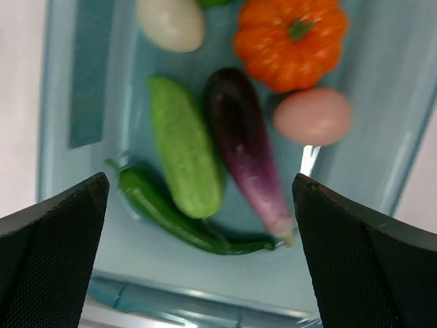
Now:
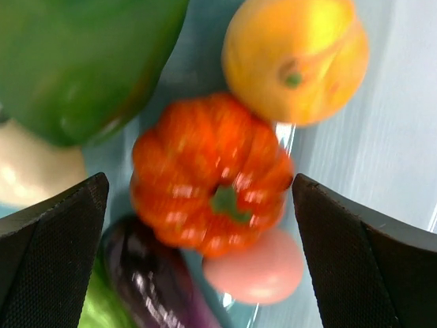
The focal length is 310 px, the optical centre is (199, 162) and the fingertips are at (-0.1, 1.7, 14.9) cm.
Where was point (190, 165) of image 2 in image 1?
[277, 6]
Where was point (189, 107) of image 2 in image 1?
out of view
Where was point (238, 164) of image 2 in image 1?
[308, 7]
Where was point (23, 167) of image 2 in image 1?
[174, 14]
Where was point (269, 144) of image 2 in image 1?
out of view
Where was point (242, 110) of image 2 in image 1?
out of view
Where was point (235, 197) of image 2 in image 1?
[305, 29]
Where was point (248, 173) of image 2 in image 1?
[315, 13]
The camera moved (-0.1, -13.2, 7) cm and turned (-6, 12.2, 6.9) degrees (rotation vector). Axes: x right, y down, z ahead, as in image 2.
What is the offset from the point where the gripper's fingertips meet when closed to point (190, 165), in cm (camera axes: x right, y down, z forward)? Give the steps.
Match in image 1: (277, 6)
Lens distortion: small
Without the rotation = (277, 6) rotated by (6, -12.2, -6.9) degrees = (190, -37)
Shift in y = -37 - 165 = -202 px
Pixels from centre = -37 - 162 = -199 px
Depth = (focal length × move down - pixels from centre × move ahead) / shift = (310 × (-13.2) - (-199) × 7) / (-202) = (-4092 - (-1393)) / (-202) = -2699 / (-202) = 13.4 cm
Right of the camera = (x - centre x) × depth / focal length = (190 - 199) × 13.4 / 310 = -0.4 cm
Down from the camera = (y - centre y) × depth / focal length = (165 - 162) × 13.4 / 310 = 0.1 cm
Offset = (right, down, depth) - fingertips = (-0.4, 0.1, 13.4) - (-0.1, 1.7, 14.9) = (-0.3, -1.6, -1.5) cm
Between the fingers? no
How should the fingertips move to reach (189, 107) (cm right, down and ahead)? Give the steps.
Match in image 1: out of view, so can't triangulate
Depth by eye ≈ 13.6 cm
Right of the camera = (x - centre x) × depth / focal length = (189 - 199) × 13.6 / 310 = -0.4 cm
Down from the camera = (y - centre y) × depth / focal length = (107 - 162) × 13.6 / 310 = -2.4 cm
Offset = (right, down, depth) - fingertips = (-0.4, -2.4, 13.6) - (-0.1, 1.7, 14.9) = (-0.3, -4.1, -1.3) cm
Between the fingers? no
